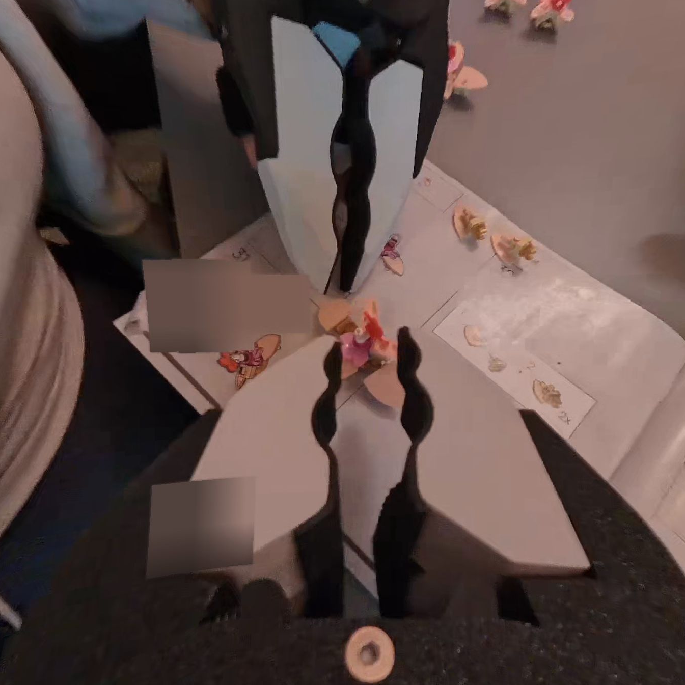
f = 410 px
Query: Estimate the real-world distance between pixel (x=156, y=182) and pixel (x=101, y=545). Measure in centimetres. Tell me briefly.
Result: approx 22.4 cm
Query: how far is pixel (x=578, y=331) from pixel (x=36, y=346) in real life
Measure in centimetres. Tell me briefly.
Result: Somewhere around 25.2 cm.
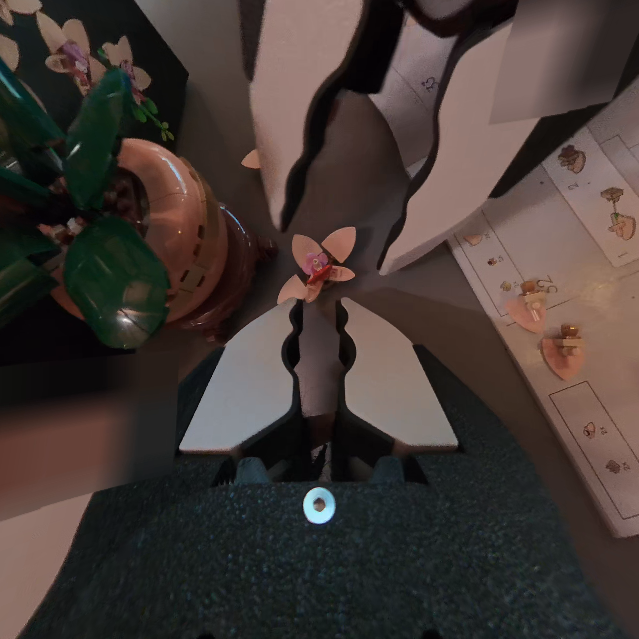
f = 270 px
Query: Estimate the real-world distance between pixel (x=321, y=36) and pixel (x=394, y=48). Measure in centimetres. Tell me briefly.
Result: approx 4.3 cm
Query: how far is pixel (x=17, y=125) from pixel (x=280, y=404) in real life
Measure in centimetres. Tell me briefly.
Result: Somewhere around 11.8 cm.
